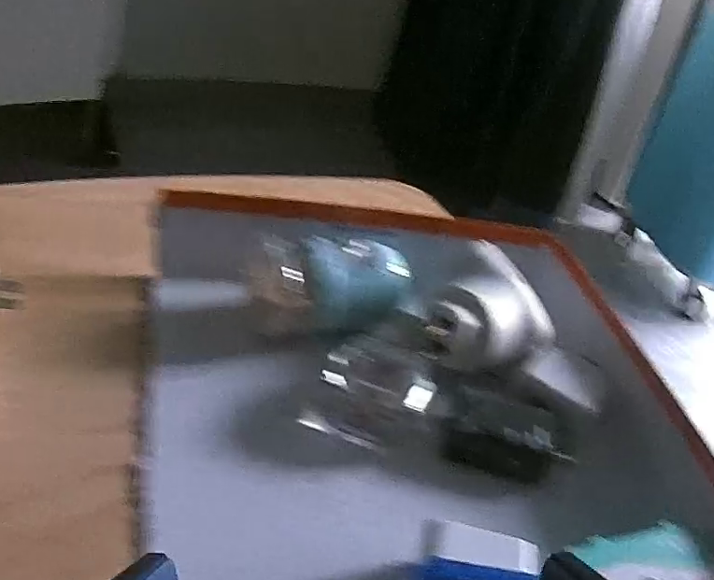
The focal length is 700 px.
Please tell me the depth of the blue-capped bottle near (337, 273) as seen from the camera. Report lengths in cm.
30.9 centimetres.

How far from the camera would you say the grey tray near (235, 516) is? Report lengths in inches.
9.0 inches.

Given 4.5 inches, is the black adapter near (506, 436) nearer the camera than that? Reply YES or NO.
NO.

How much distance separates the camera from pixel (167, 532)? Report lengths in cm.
21.7 centimetres.

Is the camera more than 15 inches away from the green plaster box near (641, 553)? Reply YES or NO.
NO.

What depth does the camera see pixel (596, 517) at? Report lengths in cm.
26.3 centimetres.

